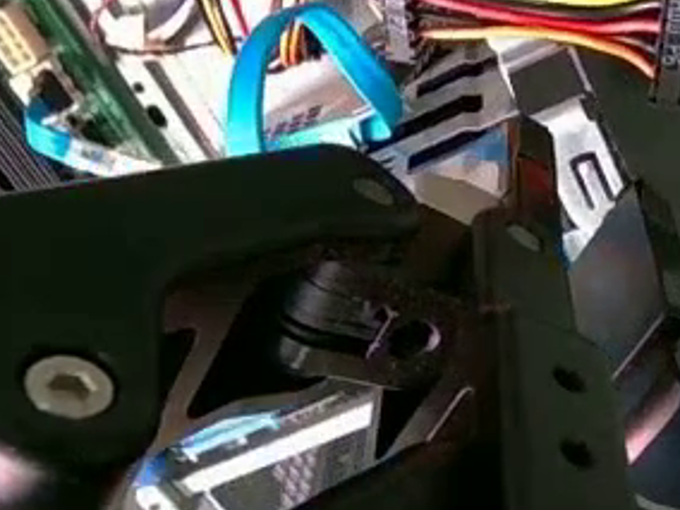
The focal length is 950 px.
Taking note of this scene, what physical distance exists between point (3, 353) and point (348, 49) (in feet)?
0.52

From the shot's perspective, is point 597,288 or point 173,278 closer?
point 173,278

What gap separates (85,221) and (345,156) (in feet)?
0.12

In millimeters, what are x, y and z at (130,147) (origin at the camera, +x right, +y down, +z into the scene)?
(-72, -38, 351)

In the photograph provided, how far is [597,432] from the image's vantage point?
0.278ft

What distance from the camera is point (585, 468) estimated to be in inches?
3.15

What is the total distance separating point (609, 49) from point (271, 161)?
7.0 cm

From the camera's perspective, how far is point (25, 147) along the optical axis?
34.8 cm

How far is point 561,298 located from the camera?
0.11 m

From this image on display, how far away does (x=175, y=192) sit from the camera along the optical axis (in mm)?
99

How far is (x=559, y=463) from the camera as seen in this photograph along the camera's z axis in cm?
7.9

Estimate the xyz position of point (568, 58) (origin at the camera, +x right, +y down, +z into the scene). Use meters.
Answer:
(0.041, -0.035, 0.166)

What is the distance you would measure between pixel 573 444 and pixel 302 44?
0.715 feet

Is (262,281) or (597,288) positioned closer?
(262,281)

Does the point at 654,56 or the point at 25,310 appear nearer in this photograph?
the point at 25,310

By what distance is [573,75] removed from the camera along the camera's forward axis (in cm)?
16.7

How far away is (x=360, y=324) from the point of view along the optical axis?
0.356 ft
